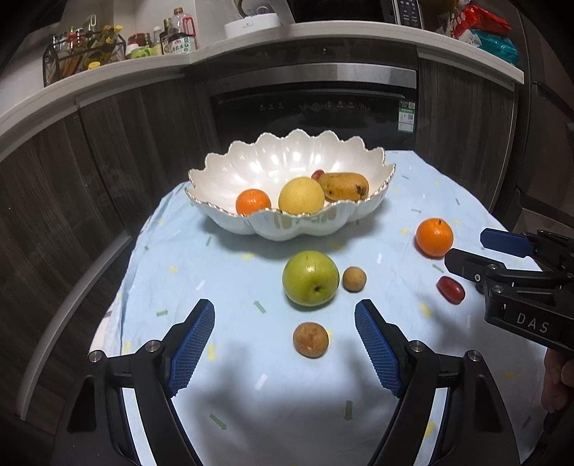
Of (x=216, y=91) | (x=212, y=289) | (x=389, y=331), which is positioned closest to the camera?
(x=389, y=331)

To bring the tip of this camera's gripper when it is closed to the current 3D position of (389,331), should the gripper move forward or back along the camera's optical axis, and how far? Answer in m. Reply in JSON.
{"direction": "back", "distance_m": 0.048}

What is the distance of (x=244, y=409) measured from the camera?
12.3 centimetres

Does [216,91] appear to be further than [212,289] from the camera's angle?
Yes

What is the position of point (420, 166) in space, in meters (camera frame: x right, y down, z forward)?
(0.276, -0.158, 0.368)

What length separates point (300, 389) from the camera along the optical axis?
0.134 metres

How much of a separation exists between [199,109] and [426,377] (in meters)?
0.768

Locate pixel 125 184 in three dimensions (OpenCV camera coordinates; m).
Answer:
(-0.366, -0.137, 0.398)

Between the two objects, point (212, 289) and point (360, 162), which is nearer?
point (212, 289)

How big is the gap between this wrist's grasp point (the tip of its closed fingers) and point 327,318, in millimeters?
67

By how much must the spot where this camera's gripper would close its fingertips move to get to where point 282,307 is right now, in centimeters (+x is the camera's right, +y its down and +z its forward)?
(-0.2, 2.2, 6.1)

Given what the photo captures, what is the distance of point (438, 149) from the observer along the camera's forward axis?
445mm

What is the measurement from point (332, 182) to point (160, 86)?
1.726ft

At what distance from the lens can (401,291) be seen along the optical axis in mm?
187

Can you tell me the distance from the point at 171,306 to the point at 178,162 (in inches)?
19.67

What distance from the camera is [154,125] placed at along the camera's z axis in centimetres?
43.0

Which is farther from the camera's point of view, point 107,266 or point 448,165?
point 448,165

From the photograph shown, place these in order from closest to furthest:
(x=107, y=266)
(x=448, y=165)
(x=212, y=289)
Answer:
(x=212, y=289) → (x=107, y=266) → (x=448, y=165)

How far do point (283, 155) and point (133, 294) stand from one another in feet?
1.096

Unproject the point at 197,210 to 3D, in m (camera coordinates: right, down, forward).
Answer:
(-0.138, -0.054, 0.329)

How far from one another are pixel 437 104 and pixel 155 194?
761 millimetres

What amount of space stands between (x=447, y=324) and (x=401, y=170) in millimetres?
328

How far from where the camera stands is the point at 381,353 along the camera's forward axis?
0.259 feet

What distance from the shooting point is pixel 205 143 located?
64.0 cm

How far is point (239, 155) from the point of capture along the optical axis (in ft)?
1.191

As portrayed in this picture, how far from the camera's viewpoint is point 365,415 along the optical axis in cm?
11.0

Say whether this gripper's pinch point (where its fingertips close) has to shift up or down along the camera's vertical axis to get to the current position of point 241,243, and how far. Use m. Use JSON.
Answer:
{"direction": "up", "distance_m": 0.036}
